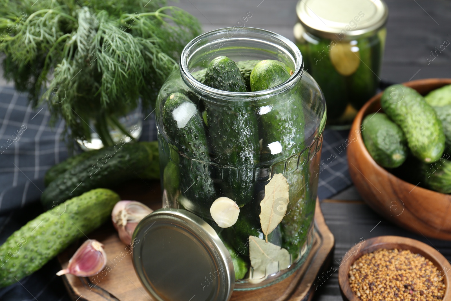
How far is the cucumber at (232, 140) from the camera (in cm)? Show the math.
Edges: (222, 56), (244, 205)
True size ≈ 9.6 cm
Size in the image = sqrt((244 - 222)^2 + (205 - 56)^2) = 151 px
Focal length ≈ 970 px
Depth = focal length * true size / size in the image = 970 * 9.6 / 151 = 61.7 cm
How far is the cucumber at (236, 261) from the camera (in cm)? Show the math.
Edges: (224, 242), (237, 280)
True size ≈ 2.7 cm
Size in the image = sqrt((237 - 224)^2 + (280 - 242)^2) = 40 px
Depth = focal length * true size / size in the image = 970 * 2.7 / 40 = 65.5 cm
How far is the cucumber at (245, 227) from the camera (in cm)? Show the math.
Edges: (223, 228), (281, 246)
True size ≈ 4.0 cm
Size in the image = sqrt((281 - 223)^2 + (246 - 228)^2) = 61 px
Depth = focal length * true size / size in the image = 970 * 4.0 / 61 = 63.6 cm
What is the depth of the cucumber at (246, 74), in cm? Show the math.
Edges: (248, 60), (248, 91)
True size ≈ 2.1 cm
Size in the image = 91 - 60 = 31 px
Depth = focal length * true size / size in the image = 970 * 2.1 / 31 = 65.7 cm
